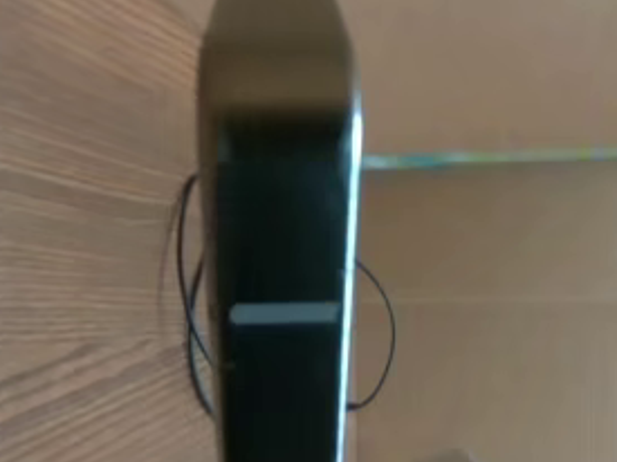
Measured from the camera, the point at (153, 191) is 534 millimetres away.
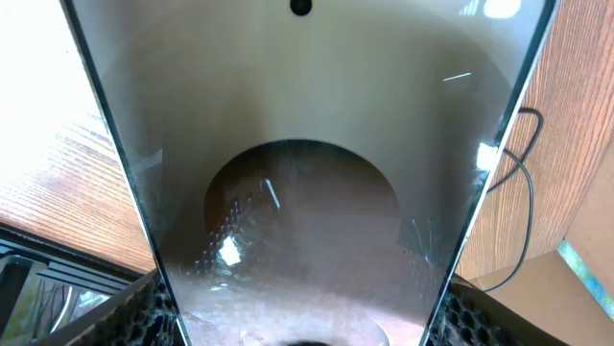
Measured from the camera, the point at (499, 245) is 721 millimetres away.
